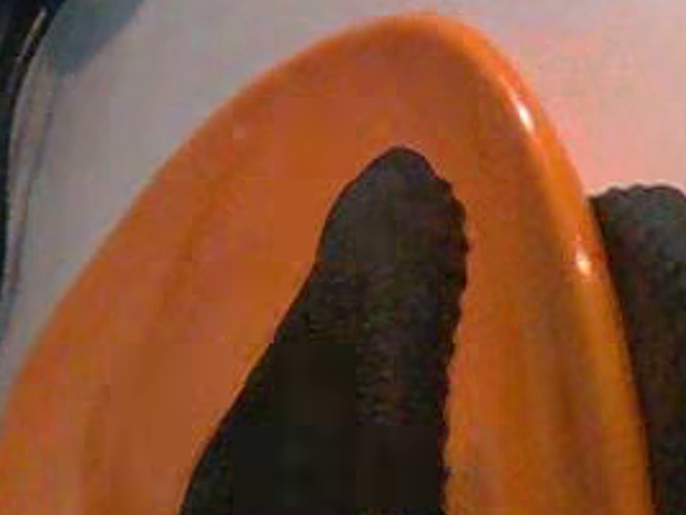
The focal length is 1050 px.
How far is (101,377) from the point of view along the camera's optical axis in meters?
0.262

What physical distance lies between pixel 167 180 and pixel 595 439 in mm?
165

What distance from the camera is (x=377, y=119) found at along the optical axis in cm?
17.2

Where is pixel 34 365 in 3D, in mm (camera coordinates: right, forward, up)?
(-80, 285, -28)

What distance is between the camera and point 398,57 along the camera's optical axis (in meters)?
0.162

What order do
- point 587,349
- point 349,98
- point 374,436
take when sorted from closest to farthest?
point 374,436 < point 587,349 < point 349,98

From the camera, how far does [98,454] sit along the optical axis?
0.851ft

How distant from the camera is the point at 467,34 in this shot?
0.467 feet

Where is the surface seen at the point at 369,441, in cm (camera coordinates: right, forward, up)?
(0.2, 6.5, -1.1)

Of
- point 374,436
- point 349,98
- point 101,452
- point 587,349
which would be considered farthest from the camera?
point 101,452

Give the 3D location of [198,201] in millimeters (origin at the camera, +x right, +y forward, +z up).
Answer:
(-31, 227, 12)

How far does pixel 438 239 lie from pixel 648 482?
25mm

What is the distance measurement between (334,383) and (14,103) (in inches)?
15.84

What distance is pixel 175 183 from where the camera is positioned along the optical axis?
23.2 cm

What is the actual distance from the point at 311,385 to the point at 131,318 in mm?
188

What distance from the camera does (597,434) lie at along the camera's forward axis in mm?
84

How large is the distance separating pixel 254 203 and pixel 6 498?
0.400ft

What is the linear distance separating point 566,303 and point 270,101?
0.375 ft

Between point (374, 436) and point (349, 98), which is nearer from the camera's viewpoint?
point (374, 436)

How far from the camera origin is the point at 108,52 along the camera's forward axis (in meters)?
0.378

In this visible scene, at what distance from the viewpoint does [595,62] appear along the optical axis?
6.14 inches

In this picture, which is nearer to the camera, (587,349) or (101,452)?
(587,349)
